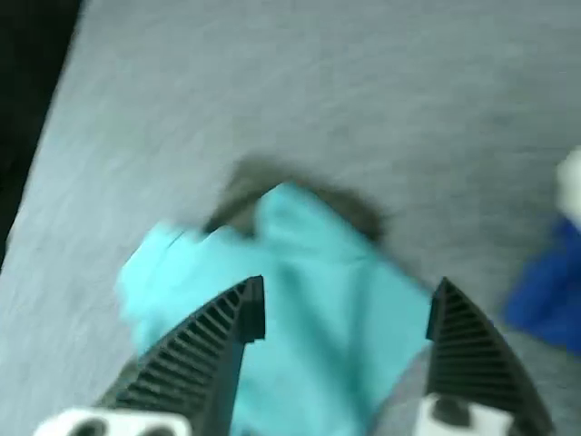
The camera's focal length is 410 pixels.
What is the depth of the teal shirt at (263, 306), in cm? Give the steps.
Physical span ≈ 21.7 cm
Edges: (164, 222), (379, 405)
Span in the image = √((379 − 164)² + (405 − 222)²) = 282 px
Distance = focal length × physical span ÷ span in the image = 410 × 21.7 ÷ 282 = 31.5 cm
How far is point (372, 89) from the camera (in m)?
0.325
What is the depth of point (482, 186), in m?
0.301
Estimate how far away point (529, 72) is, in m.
0.308
